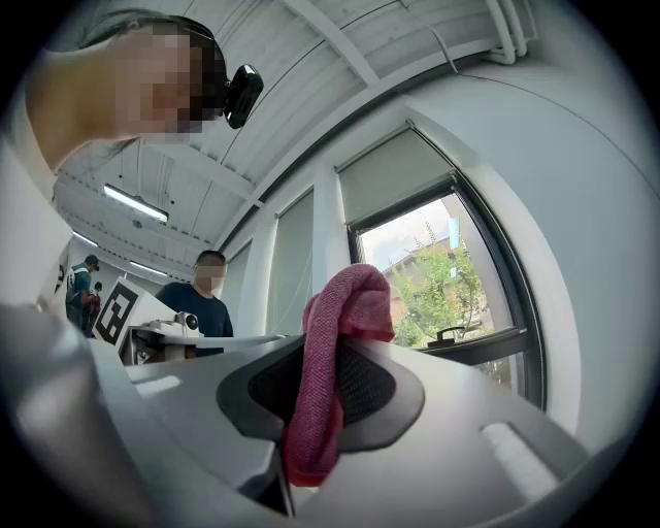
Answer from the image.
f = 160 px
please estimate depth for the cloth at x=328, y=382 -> Approximately 8.0 centimeters.
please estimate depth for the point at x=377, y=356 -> Approximately 7.1 centimeters.
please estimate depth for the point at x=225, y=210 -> Approximately 201.6 centimeters.
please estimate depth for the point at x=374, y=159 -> Approximately 106.5 centimeters.
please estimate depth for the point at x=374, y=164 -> Approximately 104.5 centimeters.
